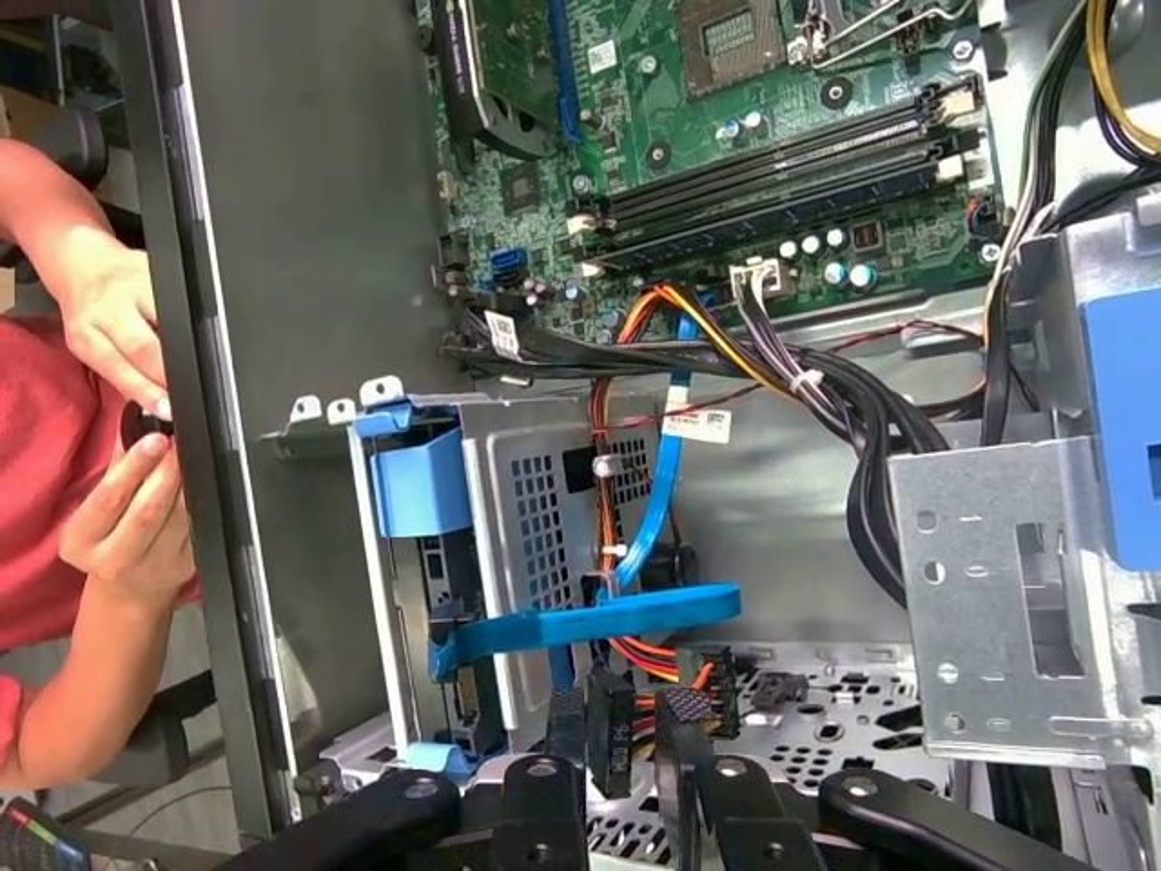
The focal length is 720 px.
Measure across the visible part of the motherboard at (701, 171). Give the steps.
Physical span ~ 25.1 cm
Edges: (441, 171), (993, 171)
Span in pixels = 993 - 441 = 552 px
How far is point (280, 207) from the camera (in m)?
0.268
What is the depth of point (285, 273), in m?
0.267
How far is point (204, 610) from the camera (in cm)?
24.0
